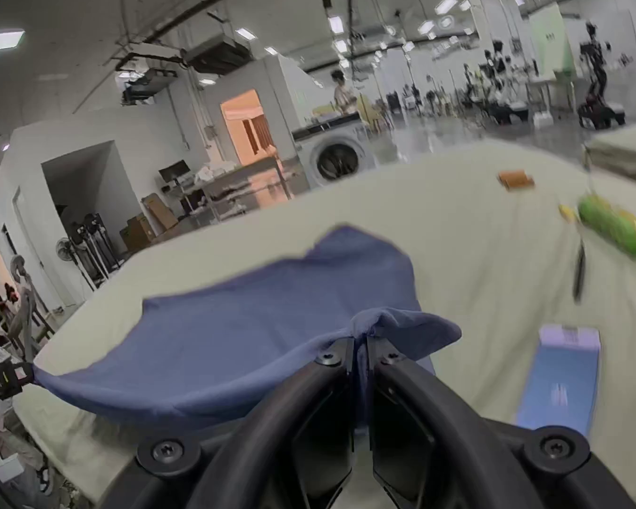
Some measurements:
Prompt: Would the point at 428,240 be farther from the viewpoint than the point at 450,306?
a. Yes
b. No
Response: a

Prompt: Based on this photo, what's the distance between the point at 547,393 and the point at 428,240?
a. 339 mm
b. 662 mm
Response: a

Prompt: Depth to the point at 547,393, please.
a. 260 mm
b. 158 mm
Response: b

